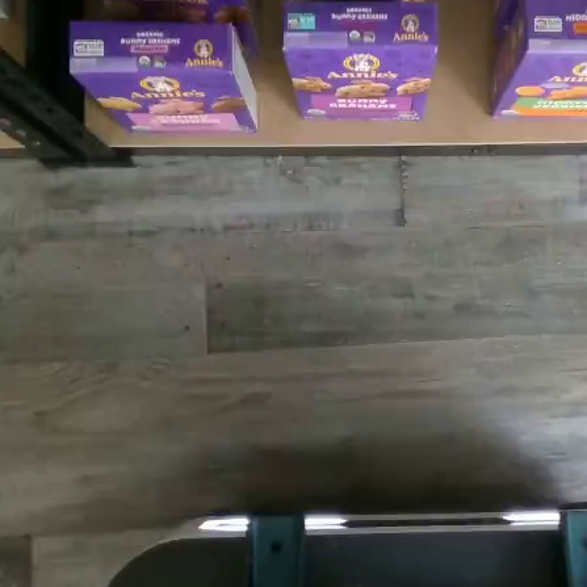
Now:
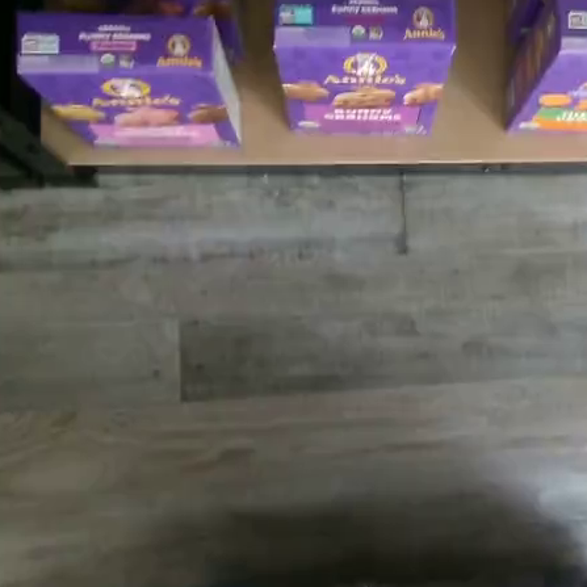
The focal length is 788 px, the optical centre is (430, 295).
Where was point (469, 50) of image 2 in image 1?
[462, 43]
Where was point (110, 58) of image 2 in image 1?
[147, 60]
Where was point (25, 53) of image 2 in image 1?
[76, 55]
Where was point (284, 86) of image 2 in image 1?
[293, 80]
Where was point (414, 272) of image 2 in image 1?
[411, 242]
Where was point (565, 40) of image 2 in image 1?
[531, 41]
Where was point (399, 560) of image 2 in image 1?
[397, 491]
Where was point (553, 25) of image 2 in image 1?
[522, 28]
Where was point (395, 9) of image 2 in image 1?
[386, 16]
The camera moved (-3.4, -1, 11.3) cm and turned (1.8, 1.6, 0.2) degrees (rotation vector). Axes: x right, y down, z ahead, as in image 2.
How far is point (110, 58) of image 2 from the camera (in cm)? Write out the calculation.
In image 1: (147, 60)
Lens distortion: small
Corrected for the turn = (147, 60) rotated by (-1.8, -1.6, -0.2) degrees = (124, 85)
Shift in y = 85 - 58 = 27 px
Pixels from centre = 85 - 295 = -210 px
Depth = (focal length * move down - pixels from centre * move ahead) / shift = (788 * (-1) - (-210) * 11.3) / 27 = (-788 - (-2373)) / 27 = 1585 / 27 = 58.7 cm
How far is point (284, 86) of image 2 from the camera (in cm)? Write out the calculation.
In image 1: (293, 80)
Lens distortion: small
Corrected for the turn = (293, 80) rotated by (-1.8, -1.6, -0.2) degrees = (271, 106)
Shift in y = 106 - 86 = 20 px
Pixels from centre = 106 - 295 = -189 px
Depth = (focal length * move down - pixels from centre * move ahead) / shift = (788 * (-1) - (-189) * 11.3) / 20 = (-788 - (-2135.7)) / 20 = 1347.7 / 20 = 67.4 cm
